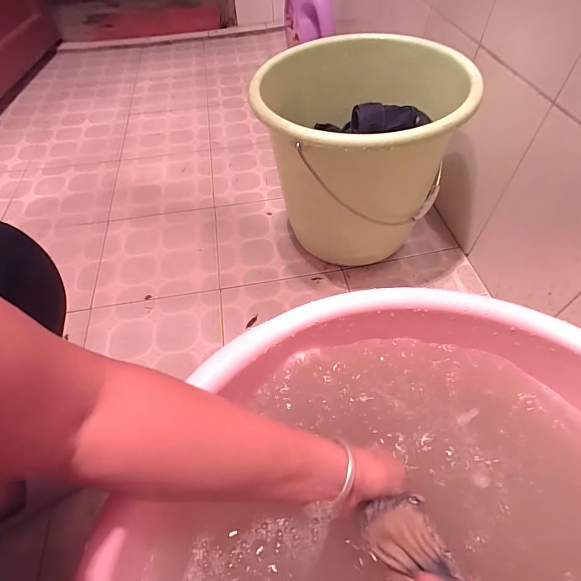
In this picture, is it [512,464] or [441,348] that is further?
[441,348]

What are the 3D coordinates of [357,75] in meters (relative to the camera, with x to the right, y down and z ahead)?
(0.125, -0.399, 0.654)

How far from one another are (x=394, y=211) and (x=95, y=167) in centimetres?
79.4

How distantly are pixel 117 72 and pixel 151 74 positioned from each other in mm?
116

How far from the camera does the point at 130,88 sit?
1188 mm

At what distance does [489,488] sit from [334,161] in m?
0.411

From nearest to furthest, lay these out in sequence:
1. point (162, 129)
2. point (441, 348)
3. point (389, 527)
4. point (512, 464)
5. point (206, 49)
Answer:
point (389, 527), point (512, 464), point (441, 348), point (162, 129), point (206, 49)

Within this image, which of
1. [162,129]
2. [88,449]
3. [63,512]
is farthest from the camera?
[162,129]

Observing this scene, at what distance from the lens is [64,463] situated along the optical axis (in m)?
0.227

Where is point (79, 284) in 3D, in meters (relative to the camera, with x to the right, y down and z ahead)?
(-0.421, -0.012, 0.702)

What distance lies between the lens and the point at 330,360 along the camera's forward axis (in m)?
0.414

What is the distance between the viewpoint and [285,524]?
1.050 ft

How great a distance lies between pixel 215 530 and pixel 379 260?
1.706 feet

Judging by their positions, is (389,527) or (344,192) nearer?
(389,527)

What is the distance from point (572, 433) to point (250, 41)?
1568 millimetres

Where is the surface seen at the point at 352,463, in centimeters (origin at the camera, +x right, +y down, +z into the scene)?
(5.6, 15.7, 32.0)

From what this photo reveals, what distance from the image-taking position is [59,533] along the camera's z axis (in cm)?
46.1

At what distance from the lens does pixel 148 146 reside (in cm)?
98.8

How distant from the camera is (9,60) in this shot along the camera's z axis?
1134 millimetres

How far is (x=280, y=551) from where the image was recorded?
309 mm

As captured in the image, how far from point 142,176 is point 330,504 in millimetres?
876

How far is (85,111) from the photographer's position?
1.087 metres

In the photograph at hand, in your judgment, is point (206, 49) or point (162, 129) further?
point (206, 49)
